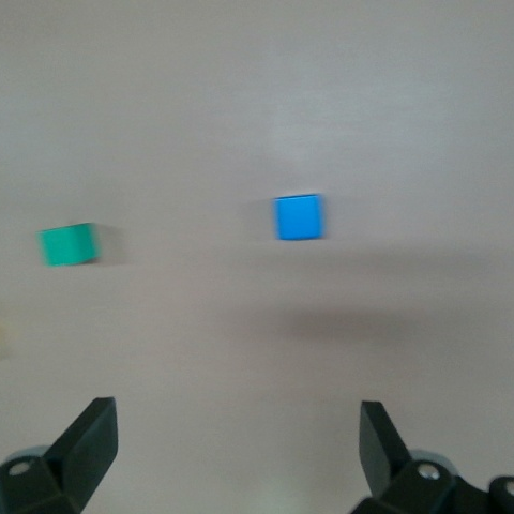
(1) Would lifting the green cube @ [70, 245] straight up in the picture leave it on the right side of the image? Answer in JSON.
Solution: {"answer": "no"}
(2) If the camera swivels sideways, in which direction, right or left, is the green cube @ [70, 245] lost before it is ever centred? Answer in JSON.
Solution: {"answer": "right"}
